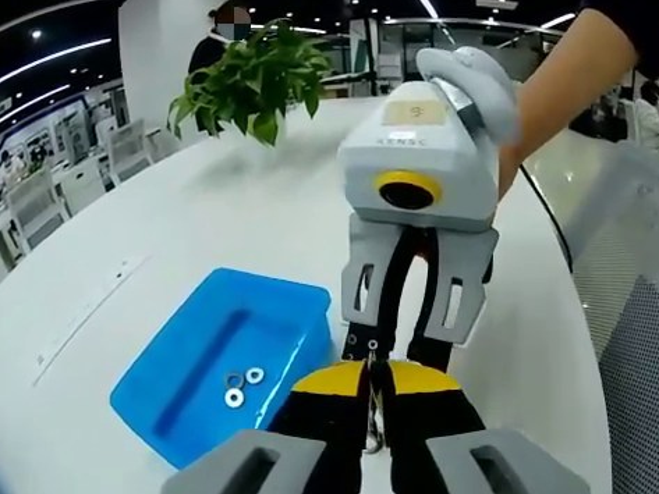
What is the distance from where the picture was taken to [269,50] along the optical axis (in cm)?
54.5

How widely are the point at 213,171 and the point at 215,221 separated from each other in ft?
1.020

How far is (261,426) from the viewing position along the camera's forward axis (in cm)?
14.5

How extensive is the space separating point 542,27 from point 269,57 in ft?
20.425

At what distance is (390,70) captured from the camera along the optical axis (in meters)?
4.895

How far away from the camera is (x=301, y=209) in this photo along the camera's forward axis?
1.515 ft

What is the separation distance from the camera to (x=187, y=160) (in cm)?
88.3

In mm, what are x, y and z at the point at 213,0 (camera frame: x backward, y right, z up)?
(-2400, -1557, 2877)

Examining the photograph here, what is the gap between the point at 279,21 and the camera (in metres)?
0.516

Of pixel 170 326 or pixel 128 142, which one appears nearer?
pixel 170 326

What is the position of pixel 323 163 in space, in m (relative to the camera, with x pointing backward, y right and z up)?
(-0.636, -0.015, 0.185)

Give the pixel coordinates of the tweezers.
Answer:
(375,419)

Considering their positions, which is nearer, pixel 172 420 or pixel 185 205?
pixel 172 420

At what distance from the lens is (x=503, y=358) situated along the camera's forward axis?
196mm

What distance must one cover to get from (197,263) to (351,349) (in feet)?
0.965

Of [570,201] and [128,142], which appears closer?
[570,201]

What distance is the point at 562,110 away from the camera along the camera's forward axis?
15.0 centimetres

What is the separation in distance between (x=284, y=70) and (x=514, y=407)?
2.143ft
